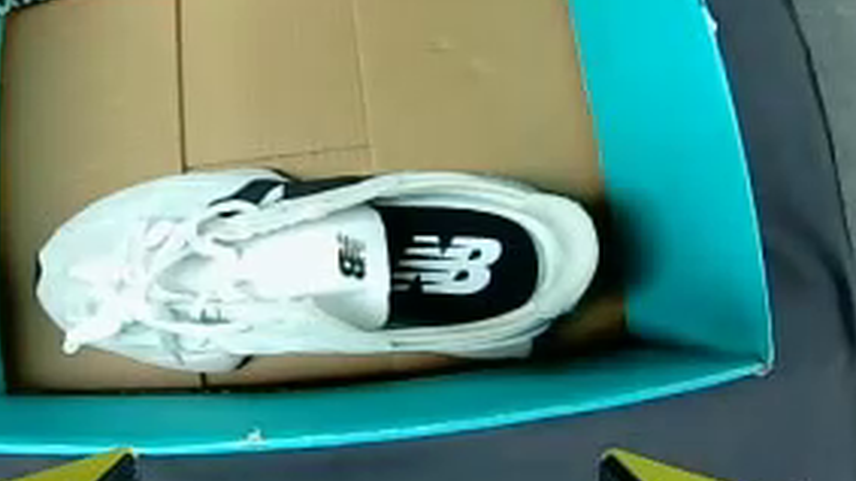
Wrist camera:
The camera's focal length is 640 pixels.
Input: For the slowest grab of the shoe, should the gripper parked at the left or right edge of the picture be used?
Output: Right.
Input: To centre the shoe, which direction would be counterproductive to pan, right or left?
Output: Right.
